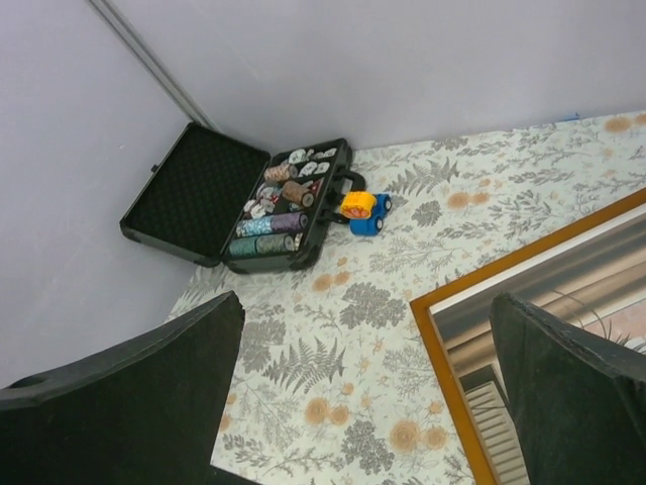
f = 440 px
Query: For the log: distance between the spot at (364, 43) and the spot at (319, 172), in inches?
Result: 10.9
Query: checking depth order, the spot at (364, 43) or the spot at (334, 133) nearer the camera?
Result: spot at (364, 43)
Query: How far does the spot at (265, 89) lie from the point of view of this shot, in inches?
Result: 38.3
